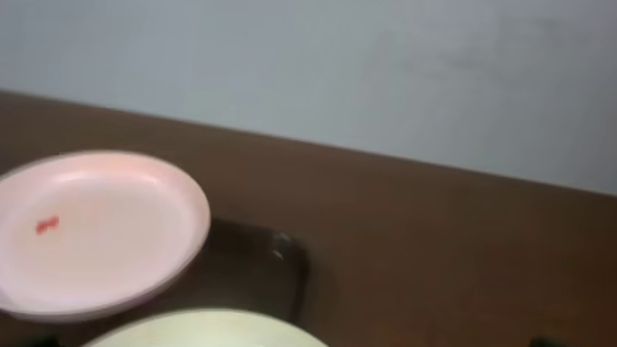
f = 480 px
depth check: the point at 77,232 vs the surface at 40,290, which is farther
The point at 77,232 is the more distant one.
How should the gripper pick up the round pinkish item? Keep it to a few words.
Gently grip it by the rim.
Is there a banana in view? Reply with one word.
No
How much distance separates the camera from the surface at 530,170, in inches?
About 24.7 inches.
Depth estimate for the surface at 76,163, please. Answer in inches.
About 16.9 inches from the camera.
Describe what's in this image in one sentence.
A blurry view of a dark brown surface against a pale wall, with a round pinkish dish-like object bearing a small red mark, a dark object beside it, and part of a pale rounded object at the bottom edge.
